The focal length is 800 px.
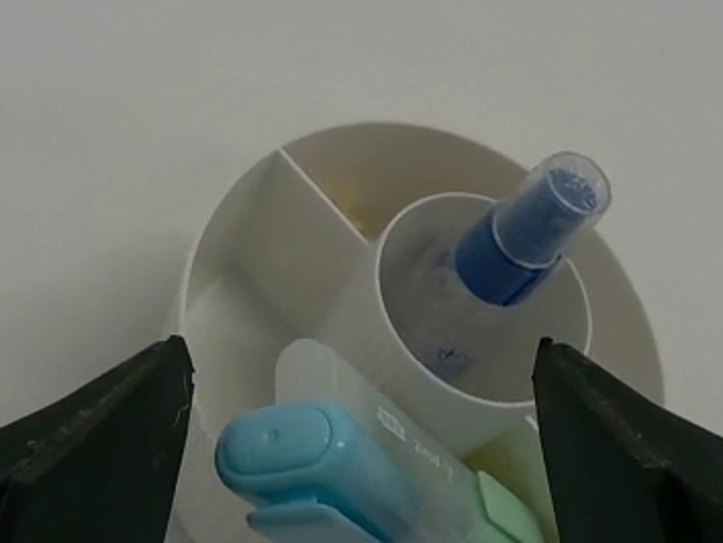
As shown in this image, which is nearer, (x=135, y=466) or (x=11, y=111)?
(x=135, y=466)

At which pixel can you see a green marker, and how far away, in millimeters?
[507, 523], 206 millimeters

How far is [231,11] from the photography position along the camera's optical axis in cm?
38.9

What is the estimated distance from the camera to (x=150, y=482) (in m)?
0.129

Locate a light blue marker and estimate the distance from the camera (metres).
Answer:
(327, 468), 0.168 metres

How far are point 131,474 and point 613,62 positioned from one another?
436mm

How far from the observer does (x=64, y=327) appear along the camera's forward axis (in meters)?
0.286

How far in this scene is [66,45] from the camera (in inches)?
13.60

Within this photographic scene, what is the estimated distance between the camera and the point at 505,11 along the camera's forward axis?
0.467 metres

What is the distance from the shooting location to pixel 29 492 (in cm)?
8.7

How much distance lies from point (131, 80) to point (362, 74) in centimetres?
11.3

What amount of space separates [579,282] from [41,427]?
6.19 inches

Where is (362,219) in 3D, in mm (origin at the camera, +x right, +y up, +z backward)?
(1, 19, -285)

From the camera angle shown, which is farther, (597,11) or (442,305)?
(597,11)

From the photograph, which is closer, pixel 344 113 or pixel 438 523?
pixel 438 523

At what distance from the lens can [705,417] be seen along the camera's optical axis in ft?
1.211

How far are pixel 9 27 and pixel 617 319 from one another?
272 millimetres

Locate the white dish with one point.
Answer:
[209,260]

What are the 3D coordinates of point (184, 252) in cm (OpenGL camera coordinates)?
(-6.9, 0.8, -31.8)

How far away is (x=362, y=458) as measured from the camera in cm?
17.3
